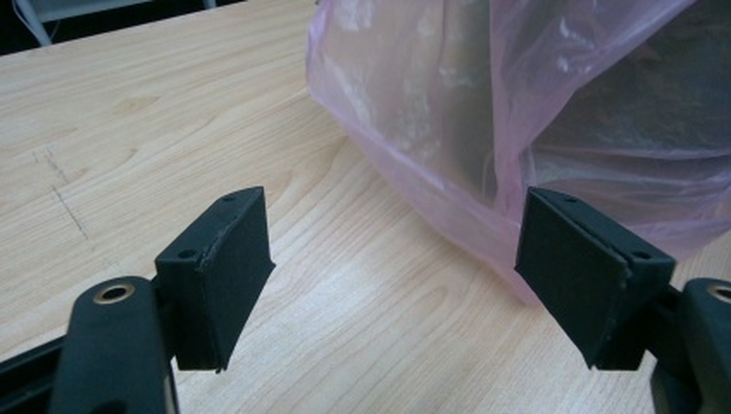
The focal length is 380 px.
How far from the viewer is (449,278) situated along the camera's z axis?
198 millimetres

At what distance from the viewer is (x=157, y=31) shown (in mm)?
429

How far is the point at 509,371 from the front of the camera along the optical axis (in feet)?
0.540

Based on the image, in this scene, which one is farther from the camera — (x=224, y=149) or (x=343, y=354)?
(x=224, y=149)

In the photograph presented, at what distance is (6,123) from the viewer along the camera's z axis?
287 mm

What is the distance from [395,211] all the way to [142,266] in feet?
0.473

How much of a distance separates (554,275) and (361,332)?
106 mm

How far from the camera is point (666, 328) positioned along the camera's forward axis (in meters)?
0.068

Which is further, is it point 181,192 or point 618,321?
point 181,192

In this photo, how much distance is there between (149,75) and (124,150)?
12.3 centimetres

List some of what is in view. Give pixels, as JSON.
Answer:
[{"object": "bag", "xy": [449, 112]}]

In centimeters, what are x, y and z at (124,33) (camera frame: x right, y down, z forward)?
(-27.2, -19.7, 42.0)

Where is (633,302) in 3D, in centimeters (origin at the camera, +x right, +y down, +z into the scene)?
(5.1, 1.8, 7.1)

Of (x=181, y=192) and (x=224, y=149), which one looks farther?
(x=224, y=149)

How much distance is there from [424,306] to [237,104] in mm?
234

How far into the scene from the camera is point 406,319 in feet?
0.593

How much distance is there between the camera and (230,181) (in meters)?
0.246

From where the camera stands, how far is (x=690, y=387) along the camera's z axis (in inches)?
2.46
